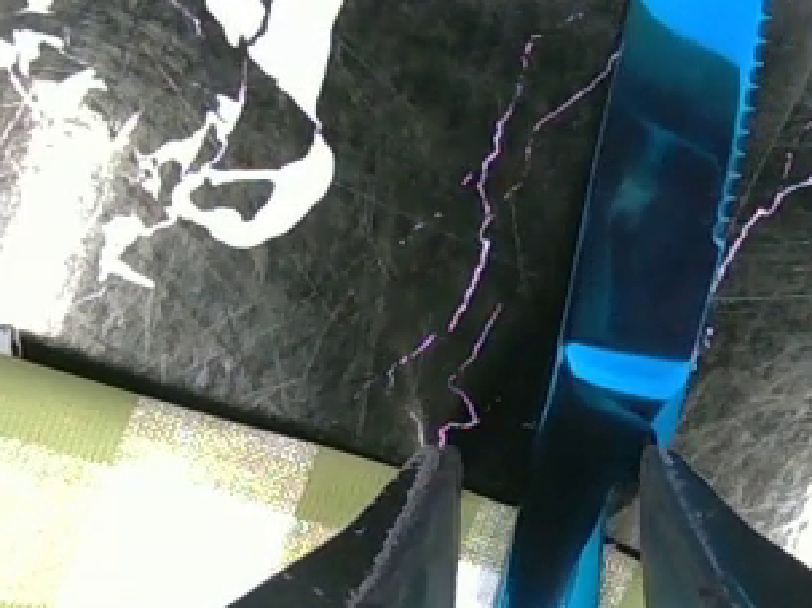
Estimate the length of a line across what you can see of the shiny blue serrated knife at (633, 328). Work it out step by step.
Real size ≈ 1.9 cm
Endpoints: (567, 314), (697, 343)
Size in pixels = √((697 − 567)² + (343 − 314)²) = 133 px
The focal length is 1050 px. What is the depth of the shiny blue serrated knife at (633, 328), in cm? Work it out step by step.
Distance from the camera = focal length × real size / size in pixels = 1050 × 1.9 / 133 = 15.0 cm
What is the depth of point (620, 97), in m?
0.141
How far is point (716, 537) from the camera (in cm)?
10.8
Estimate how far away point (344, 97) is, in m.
0.140
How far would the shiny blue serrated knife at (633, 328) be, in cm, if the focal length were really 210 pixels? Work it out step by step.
Distance from the camera = focal length × real size / size in pixels = 210 × 1.9 / 133 = 3.0 cm
